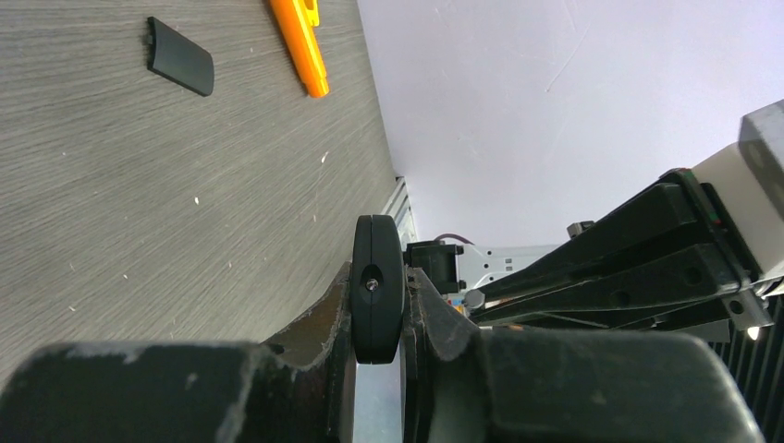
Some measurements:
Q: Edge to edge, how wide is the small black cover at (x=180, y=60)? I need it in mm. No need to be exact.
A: 54 millimeters
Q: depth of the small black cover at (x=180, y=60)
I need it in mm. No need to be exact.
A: 296 millimeters
